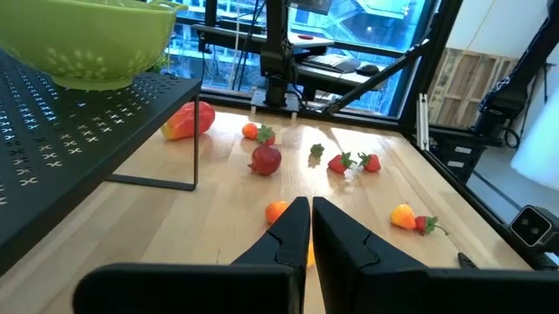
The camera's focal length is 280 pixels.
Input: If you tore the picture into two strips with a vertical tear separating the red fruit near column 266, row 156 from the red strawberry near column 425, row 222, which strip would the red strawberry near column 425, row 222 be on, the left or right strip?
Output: right
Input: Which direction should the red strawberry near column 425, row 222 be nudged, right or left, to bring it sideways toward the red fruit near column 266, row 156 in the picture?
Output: left
